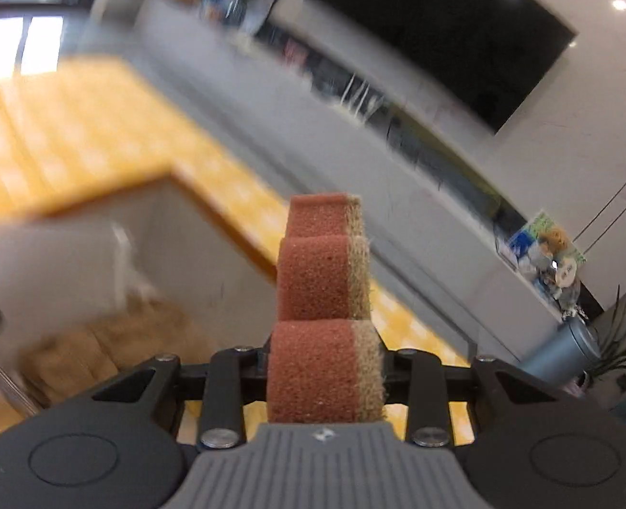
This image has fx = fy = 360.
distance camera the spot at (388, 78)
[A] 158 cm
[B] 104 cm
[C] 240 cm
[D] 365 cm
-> [A]
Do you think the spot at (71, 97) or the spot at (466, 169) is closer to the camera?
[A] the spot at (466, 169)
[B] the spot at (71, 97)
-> [B]
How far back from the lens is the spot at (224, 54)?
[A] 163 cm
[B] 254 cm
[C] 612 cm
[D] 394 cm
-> [A]
